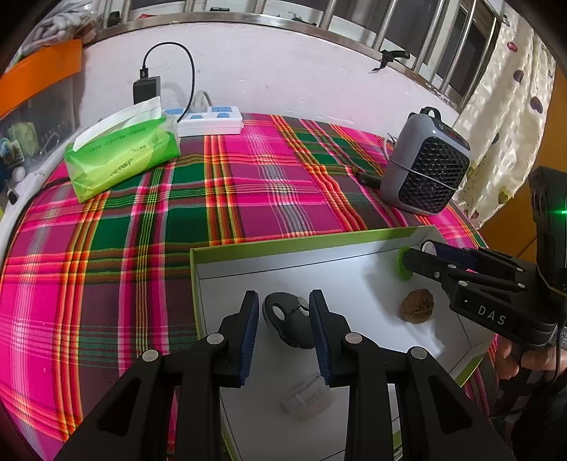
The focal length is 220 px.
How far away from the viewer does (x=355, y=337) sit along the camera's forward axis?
0.245 ft

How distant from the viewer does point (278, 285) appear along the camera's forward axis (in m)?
0.155

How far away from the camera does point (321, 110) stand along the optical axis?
433 mm

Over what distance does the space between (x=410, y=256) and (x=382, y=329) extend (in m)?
0.064

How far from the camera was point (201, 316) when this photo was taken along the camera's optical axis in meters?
0.115

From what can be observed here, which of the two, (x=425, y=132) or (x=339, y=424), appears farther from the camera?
(x=425, y=132)

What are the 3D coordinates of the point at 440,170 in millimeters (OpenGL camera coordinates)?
(191, 87, -205)

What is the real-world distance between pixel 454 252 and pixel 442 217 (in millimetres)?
190

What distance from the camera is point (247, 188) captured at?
0.706 ft

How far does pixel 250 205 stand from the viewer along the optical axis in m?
0.201

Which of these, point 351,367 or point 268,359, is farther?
point 268,359

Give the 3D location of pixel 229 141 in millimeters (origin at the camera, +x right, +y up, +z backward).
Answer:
(-76, 142, -281)

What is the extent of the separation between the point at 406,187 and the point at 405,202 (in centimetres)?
2.3

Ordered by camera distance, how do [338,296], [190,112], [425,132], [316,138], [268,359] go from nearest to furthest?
[268,359], [338,296], [425,132], [190,112], [316,138]

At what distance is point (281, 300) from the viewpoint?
0.132 metres

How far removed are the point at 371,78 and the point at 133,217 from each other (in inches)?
21.19

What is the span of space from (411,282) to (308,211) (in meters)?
0.126

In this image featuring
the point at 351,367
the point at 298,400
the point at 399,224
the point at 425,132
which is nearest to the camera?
the point at 351,367

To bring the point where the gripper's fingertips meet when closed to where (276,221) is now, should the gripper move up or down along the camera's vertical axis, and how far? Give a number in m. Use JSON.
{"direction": "up", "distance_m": 0.053}

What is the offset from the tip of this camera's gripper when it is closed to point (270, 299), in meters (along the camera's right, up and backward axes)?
(-0.008, -0.002, -0.003)

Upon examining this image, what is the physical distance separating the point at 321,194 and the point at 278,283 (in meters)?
0.129

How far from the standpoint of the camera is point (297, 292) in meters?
0.155

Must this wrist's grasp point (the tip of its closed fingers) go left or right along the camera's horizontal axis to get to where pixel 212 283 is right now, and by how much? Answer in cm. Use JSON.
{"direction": "left", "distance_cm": 4.9}

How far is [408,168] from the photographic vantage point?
21.3 centimetres

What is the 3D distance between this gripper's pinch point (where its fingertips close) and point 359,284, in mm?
75

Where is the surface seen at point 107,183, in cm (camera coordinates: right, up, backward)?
(-18.3, 6.0, -16.6)

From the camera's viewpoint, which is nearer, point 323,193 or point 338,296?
point 338,296
